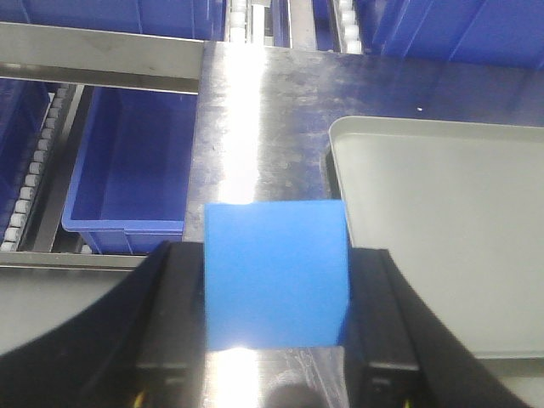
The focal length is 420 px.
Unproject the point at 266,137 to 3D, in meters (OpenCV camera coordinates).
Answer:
(0.003, -0.048, 0.430)

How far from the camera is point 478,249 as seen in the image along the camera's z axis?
0.35 meters

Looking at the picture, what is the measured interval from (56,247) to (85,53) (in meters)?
0.61

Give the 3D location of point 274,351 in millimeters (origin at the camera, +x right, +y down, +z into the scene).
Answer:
(8, 120, 301)

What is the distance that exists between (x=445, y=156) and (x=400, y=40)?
0.19 metres

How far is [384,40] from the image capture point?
54.6 centimetres

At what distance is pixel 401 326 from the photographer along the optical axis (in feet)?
0.28

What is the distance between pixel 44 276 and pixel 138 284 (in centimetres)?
121.5

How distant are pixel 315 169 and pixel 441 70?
0.830 feet

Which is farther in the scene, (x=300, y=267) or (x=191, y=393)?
(x=300, y=267)

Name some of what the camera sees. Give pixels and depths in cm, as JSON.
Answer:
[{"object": "blue bin", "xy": [128, 162], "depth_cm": 111.2}]

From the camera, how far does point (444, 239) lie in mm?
358

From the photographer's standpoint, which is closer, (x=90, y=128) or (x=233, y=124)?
(x=233, y=124)

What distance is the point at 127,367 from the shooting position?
72 mm

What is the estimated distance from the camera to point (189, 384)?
7.8 cm

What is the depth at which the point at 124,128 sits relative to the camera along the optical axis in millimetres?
1189

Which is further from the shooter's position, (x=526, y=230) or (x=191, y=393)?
(x=526, y=230)

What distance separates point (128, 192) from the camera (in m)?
1.05
